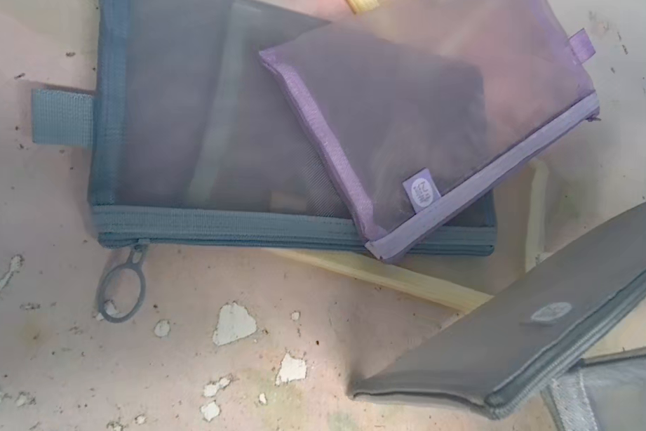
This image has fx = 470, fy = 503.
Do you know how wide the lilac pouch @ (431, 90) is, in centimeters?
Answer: approximately 12.4 cm
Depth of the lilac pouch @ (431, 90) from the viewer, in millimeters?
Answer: approximately 279 mm
